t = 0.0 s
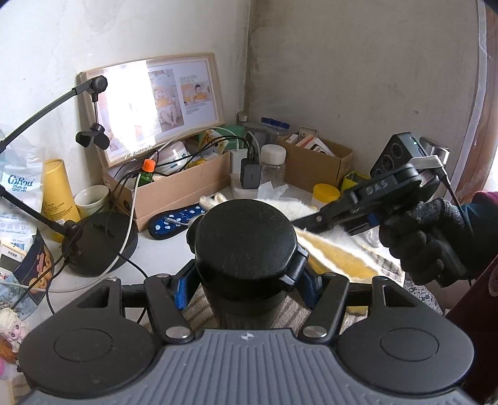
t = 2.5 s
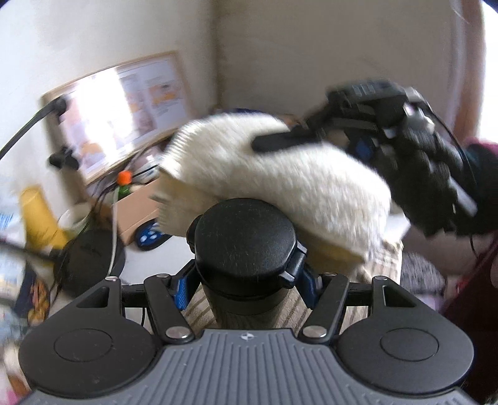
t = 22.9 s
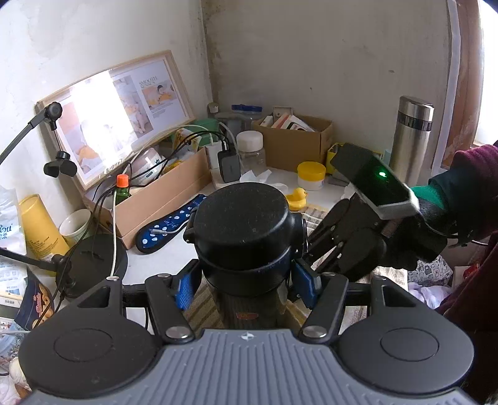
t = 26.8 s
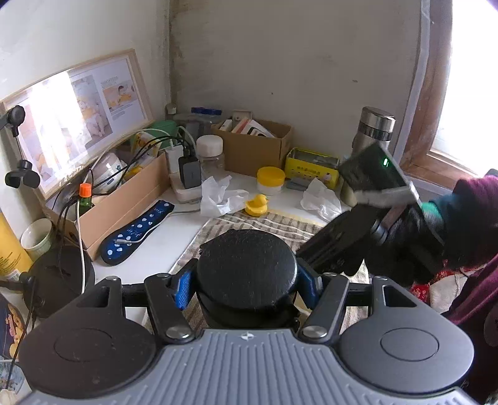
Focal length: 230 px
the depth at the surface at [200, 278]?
4.2 inches
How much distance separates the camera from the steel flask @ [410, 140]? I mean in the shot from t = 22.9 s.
14.6 inches
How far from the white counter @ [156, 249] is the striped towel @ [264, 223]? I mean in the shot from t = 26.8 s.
8.6 inches
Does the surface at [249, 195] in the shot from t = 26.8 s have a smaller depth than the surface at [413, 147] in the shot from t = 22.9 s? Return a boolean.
false
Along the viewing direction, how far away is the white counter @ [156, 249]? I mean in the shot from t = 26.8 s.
15.9 inches
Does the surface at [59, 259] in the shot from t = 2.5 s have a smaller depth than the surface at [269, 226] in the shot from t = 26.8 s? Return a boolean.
true
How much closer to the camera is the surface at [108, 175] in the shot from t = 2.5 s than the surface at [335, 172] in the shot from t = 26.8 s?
3.2 inches
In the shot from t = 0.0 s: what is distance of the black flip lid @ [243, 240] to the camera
4.3 inches
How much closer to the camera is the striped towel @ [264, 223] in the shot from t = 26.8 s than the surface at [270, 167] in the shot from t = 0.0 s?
4.7 inches
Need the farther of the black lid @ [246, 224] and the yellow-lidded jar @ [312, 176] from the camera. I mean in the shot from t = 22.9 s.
the yellow-lidded jar
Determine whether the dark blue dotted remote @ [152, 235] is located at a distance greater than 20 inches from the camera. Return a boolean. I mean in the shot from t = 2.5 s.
false
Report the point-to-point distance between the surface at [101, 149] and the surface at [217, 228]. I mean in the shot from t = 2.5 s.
18.2 inches
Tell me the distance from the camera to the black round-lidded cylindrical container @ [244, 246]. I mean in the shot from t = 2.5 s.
4.2 inches
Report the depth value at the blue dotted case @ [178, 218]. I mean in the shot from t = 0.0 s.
18.4 inches
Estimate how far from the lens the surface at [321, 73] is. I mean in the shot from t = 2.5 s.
20.7 inches
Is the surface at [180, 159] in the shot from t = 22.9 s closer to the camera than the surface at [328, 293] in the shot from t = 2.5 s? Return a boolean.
false
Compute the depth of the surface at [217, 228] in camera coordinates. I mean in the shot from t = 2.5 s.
4.4 inches
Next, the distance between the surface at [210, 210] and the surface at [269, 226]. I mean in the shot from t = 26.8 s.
4.8 inches
